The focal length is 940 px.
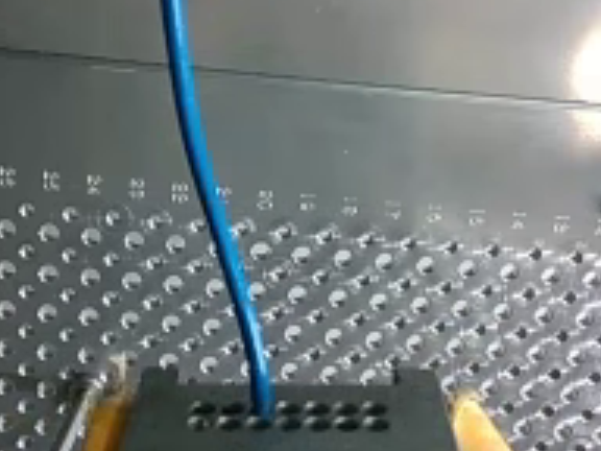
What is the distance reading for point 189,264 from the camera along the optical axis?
44.8 centimetres

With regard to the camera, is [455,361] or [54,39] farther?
[455,361]

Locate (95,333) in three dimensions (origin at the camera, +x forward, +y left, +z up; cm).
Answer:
(45.4, 10.0, -5.3)

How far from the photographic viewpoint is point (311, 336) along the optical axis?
0.458m

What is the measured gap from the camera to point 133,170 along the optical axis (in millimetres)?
436

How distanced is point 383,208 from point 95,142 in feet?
0.447

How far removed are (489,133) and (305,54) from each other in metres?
0.091

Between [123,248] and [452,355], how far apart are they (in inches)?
6.63

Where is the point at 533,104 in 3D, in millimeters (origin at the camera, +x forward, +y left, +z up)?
(436, -105, 54)

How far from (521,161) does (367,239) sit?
7.9 cm

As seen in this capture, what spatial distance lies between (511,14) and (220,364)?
0.210m

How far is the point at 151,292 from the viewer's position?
45.0 centimetres

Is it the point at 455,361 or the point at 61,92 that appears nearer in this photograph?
the point at 61,92

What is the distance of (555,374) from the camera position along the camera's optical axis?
0.469 meters

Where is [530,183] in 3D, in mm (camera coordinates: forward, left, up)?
(444, -107, 19)

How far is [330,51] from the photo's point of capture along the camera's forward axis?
1.401 ft

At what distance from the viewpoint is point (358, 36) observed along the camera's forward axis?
16.77 inches

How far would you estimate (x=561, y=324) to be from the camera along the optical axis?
461 millimetres

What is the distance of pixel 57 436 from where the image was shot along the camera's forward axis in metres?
0.433

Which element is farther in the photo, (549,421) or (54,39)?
(549,421)

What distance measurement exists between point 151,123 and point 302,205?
78mm
